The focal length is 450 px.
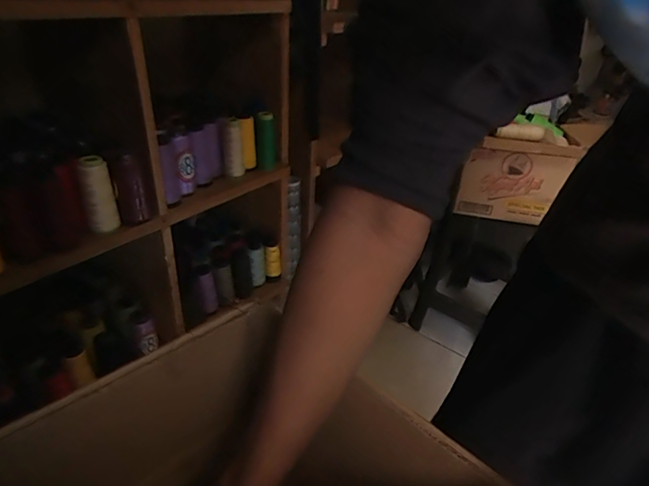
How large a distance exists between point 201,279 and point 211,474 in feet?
1.78

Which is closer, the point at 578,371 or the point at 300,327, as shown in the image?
the point at 300,327

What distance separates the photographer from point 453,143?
0.25 meters

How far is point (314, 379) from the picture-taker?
0.30 metres

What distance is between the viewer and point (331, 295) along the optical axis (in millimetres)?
295

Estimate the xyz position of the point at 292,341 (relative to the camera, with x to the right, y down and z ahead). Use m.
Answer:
(-0.022, 0.067, 0.304)

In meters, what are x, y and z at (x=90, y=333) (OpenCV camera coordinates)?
(-0.413, 0.161, 0.789)

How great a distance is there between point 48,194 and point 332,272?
1.712ft

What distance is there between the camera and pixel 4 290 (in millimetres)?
585

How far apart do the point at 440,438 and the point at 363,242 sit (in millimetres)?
146

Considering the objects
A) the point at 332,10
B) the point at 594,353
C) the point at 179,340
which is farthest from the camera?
the point at 332,10

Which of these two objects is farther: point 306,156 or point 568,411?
point 306,156

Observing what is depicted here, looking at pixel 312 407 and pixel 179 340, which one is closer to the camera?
pixel 312 407

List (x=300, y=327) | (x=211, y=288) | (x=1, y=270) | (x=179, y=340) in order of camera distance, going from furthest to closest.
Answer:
(x=211, y=288) → (x=1, y=270) → (x=179, y=340) → (x=300, y=327)

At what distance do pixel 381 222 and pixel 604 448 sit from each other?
330 millimetres

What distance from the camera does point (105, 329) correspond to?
0.81 meters

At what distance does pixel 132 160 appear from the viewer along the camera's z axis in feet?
2.24

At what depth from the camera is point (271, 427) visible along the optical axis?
0.31m

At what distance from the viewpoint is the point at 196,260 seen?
1013 mm

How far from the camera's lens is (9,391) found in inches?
26.59

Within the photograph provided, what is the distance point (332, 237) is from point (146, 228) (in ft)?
1.74

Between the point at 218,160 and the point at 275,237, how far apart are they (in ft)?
0.88

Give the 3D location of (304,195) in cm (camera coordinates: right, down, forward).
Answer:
(-5.2, -11.9, 112.4)
